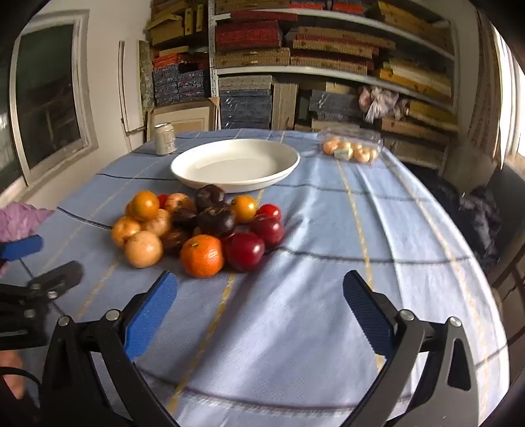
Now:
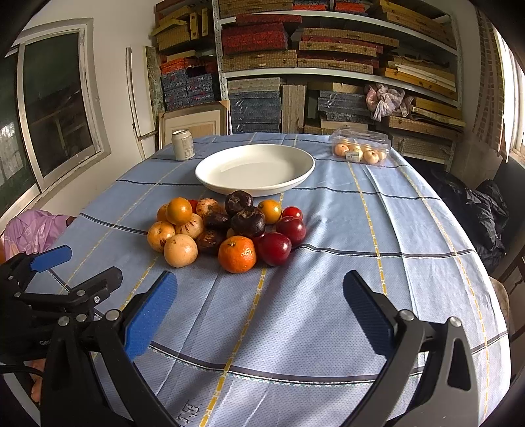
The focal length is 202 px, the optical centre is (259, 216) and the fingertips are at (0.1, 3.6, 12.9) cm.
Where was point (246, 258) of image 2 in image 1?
[210, 262]
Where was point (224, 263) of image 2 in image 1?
[186, 266]
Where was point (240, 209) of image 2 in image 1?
[209, 205]
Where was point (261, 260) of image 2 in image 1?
[228, 263]
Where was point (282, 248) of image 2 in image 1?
[253, 251]
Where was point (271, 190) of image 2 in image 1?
[247, 185]
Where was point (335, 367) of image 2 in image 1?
[310, 393]
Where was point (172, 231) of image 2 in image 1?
[138, 227]
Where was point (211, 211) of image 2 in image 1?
[180, 207]
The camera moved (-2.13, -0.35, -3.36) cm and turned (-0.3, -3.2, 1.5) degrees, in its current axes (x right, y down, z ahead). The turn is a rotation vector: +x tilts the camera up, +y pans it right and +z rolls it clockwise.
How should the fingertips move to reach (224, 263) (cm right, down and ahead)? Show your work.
In image 1: (186, 266)
Lens distortion: too large to triangulate
Depth by eye ≈ 22.5 cm
Right of the camera ≈ -3.9 cm
Down from the camera ≈ 5.4 cm
Offset = (right, down, depth) − fingertips = (-3.9, 5.4, 22.5) − (0.1, 3.6, 12.9) = (-4.0, 1.8, 9.6) cm
Is that point where the fingertips would close? no
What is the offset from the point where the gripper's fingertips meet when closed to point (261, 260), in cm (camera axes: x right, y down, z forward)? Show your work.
In image 1: (228, 263)
Lens distortion: small
With the camera's turn undone = (228, 263) rotated by (0.3, 3.2, -1.5) degrees = (241, 262)
Shift in x = 241 − 261 = -20 px
Pixels from centre = 241 − 259 = -18 px
Depth = (focal length × move right − pixels from centre × move ahead) ÷ shift = (202 × (-2.13) − (-18) × (-3.36)) ÷ (-20) = (-430.26 − 60.48) ÷ (-20) = -490.74 ÷ (-20) = 24.5 cm
Right of the camera = (x − centre x) × depth ÷ focal length = (261 − 259) × 24.5 ÷ 202 = 0.2 cm
Down from the camera = (y − centre y) × depth ÷ focal length = (260 − 216) × 24.5 ÷ 202 = 5.3 cm
Offset = (right, down, depth) − fingertips = (0.2, 5.3, 24.5) − (0.1, 3.6, 12.9) = (0.1, 1.7, 11.6) cm
Is that point where the fingertips would close? no
